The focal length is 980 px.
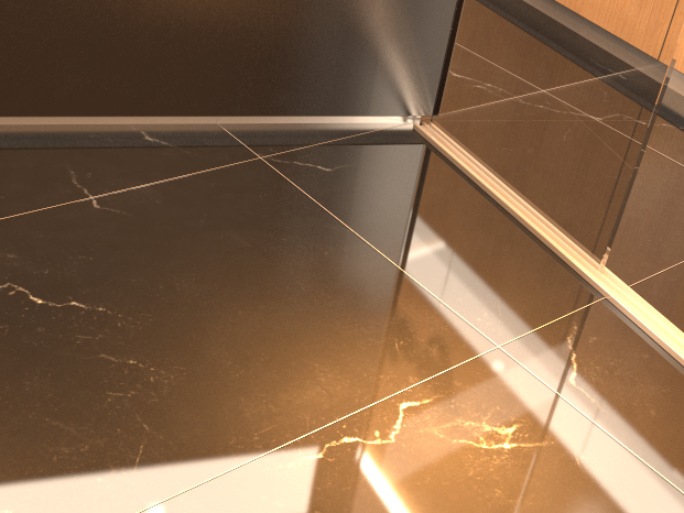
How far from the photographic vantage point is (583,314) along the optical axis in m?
2.51

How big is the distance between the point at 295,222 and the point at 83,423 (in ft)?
3.01

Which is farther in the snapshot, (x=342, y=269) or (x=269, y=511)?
(x=342, y=269)

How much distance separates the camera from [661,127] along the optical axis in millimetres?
3590

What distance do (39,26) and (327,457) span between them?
58.9 inches

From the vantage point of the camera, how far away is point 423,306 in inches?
95.6

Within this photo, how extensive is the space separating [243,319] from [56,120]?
3.44 ft

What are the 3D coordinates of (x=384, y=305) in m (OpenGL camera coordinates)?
(0.11, -0.12, -2.41)

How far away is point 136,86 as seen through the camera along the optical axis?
2.87 metres

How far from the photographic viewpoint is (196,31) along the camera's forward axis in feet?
9.26

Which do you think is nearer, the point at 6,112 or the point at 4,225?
the point at 4,225

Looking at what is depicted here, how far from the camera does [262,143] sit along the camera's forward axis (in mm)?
3015

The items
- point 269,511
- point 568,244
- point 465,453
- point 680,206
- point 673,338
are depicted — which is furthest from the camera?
point 680,206

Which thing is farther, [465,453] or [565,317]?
[565,317]

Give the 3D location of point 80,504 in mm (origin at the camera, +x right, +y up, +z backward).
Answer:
(-466, -442, -1777)

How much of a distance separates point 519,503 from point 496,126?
1.34m

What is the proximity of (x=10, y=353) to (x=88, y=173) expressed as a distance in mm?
778

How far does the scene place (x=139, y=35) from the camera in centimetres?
278

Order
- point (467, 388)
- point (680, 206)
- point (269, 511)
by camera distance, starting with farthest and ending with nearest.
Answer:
1. point (680, 206)
2. point (467, 388)
3. point (269, 511)

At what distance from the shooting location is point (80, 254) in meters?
2.40

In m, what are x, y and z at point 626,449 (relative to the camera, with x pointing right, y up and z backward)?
(0.61, -0.41, -2.11)

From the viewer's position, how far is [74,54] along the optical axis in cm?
275

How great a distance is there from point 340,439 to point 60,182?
115 centimetres
